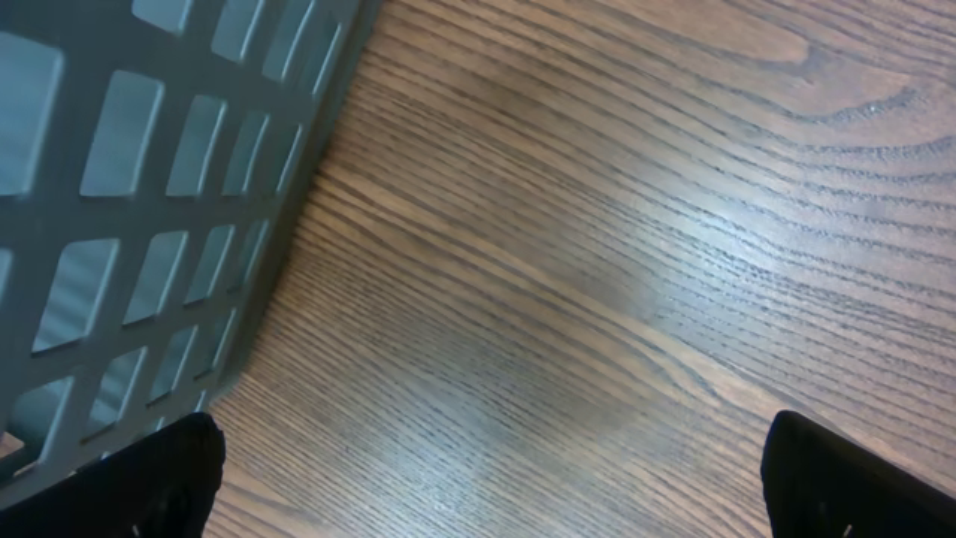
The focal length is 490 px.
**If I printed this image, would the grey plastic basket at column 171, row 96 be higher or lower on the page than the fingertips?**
higher

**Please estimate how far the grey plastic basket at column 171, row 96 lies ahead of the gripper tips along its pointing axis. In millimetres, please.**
about 43mm

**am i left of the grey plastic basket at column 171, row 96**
no

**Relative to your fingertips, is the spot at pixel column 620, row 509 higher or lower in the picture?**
lower

